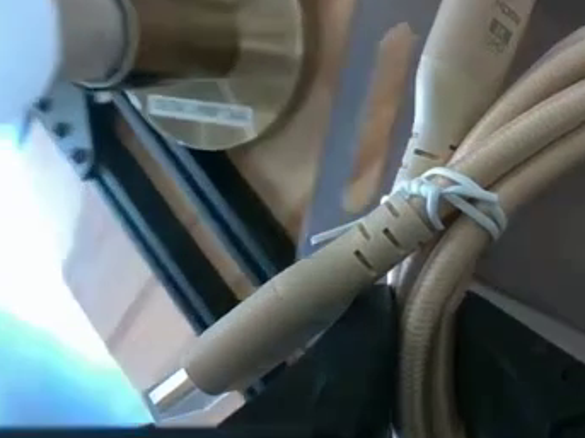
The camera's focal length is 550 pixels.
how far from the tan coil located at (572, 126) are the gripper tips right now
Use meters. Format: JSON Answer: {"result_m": 0.045}
